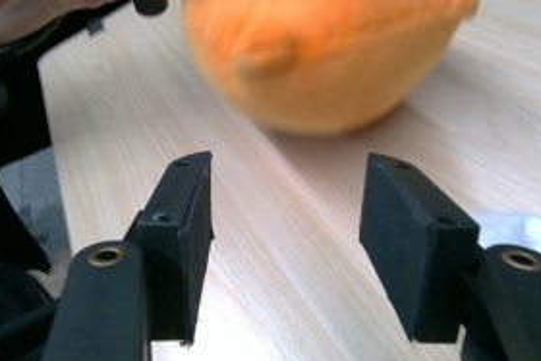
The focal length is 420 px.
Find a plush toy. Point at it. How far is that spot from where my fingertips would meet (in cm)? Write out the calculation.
Where the fingertips would meet: at (280, 179), depth ~ 11.2 cm
Plush toy: at (319, 31), depth ~ 17.4 cm
Forward = object depth - fingertip depth = 17.4 - 11.2 = 6.2 cm
Right of the fingertips ~ 2.1 cm
Down from the fingertips ~ -5.7 cm
Straight-line distance = sqrt(forward**2 + right**2 + down**2) = sqrt(6.2**2 + 2.1**2 + (-5.7)**2) = 8.7 cm
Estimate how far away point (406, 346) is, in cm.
16.3
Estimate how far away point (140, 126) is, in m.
0.343
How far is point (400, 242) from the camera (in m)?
0.083
